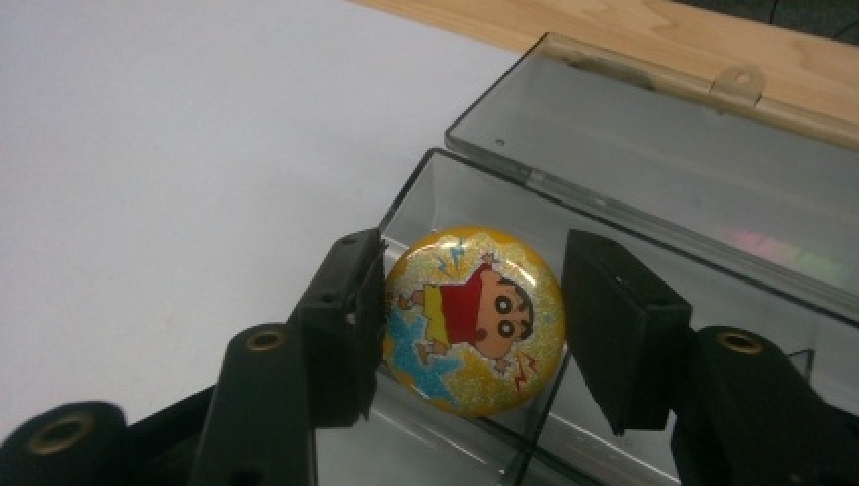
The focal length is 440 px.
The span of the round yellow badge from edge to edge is 35 millimeters.
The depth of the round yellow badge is 85 millimeters.
